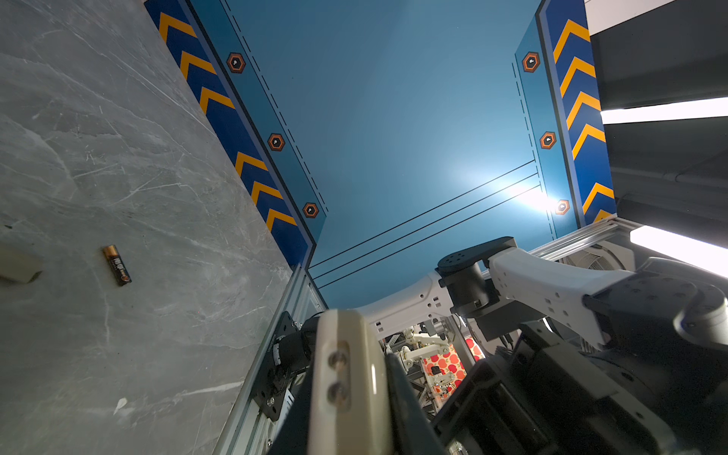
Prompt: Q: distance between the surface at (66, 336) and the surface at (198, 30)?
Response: The vector from the surface at (66, 336) to the surface at (198, 30) has a length of 26.3 inches.

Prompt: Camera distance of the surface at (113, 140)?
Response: The range from the camera to the surface at (113, 140) is 13.5 inches.

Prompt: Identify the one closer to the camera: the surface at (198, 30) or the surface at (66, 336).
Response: Looking at the surface at (198, 30) and the surface at (66, 336), the camera sits closer to the surface at (66, 336).

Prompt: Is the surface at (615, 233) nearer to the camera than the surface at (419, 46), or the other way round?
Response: In the depth comparison of the surface at (419, 46) and the surface at (615, 233), the closer one is the surface at (419, 46).

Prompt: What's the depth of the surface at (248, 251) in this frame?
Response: The z-distance from the camera to the surface at (248, 251) is 21.5 inches.

